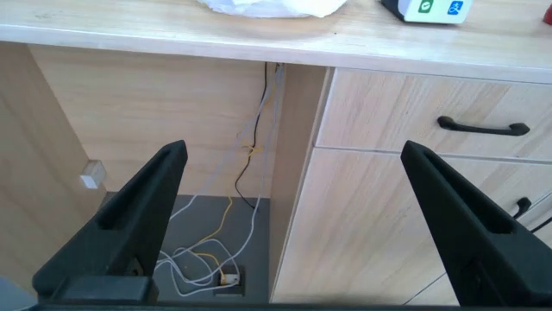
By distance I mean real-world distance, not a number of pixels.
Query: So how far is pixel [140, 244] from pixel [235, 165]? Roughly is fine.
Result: Around 105 centimetres.
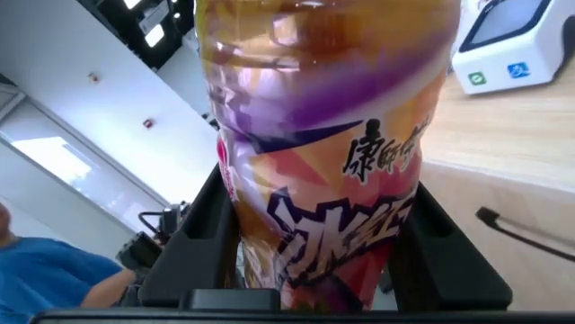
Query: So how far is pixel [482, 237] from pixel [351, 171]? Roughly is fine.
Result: Around 48 centimetres.
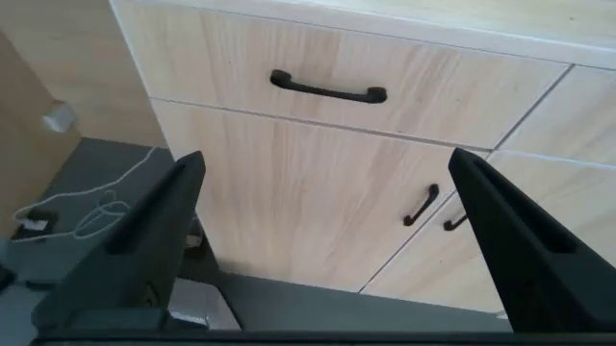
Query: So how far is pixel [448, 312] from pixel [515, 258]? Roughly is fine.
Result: Around 116 centimetres.
